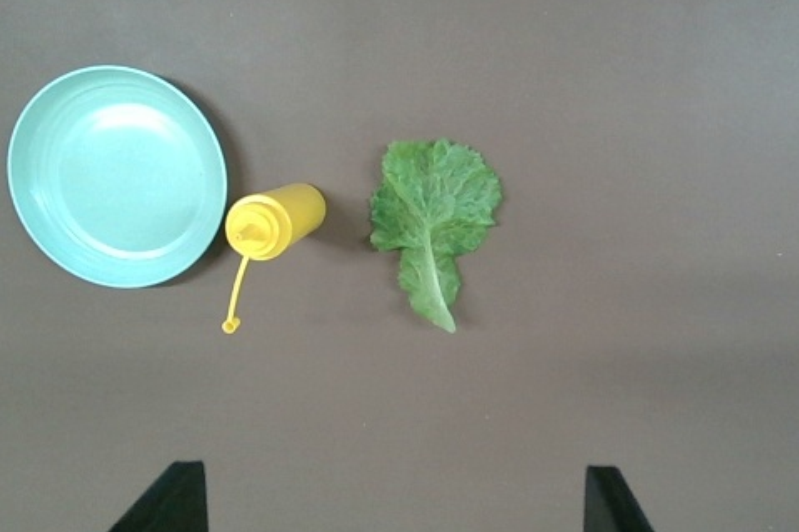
hand lateral shift for the leaf near (437, 194): Right by 9 millimeters.
Up or down in image to aim the jaws at the yellow squeeze bottle near (267, 222): Up.
lateral correction for the yellow squeeze bottle near (267, 222): Left.
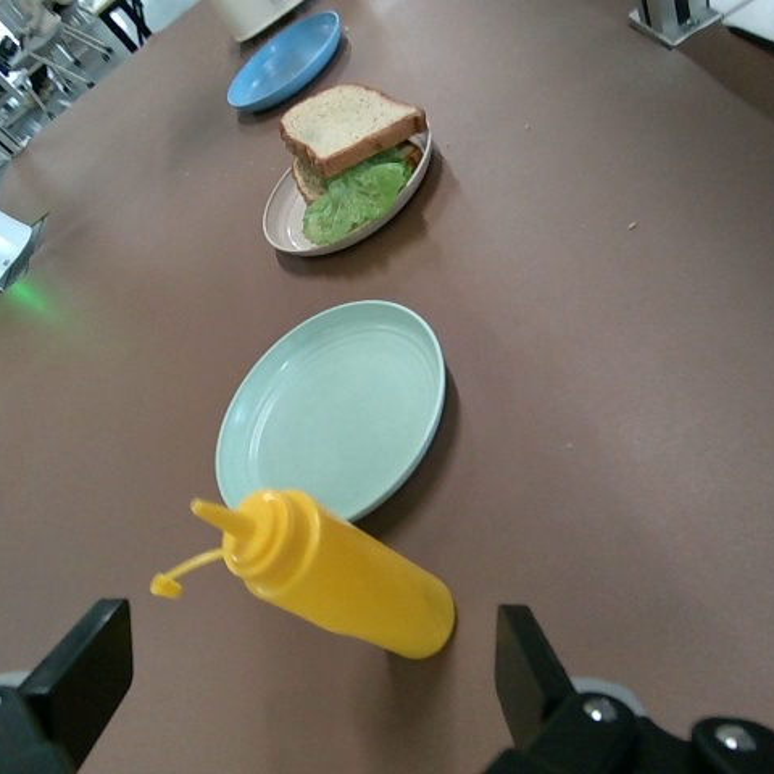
hand lateral shift for the yellow squeeze bottle near (303, 560): Left by 11 millimeters.
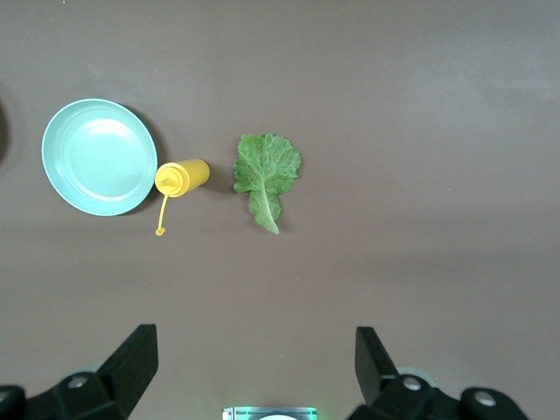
hand lateral shift for the yellow squeeze bottle near (181, 177): Left by 121 millimeters.
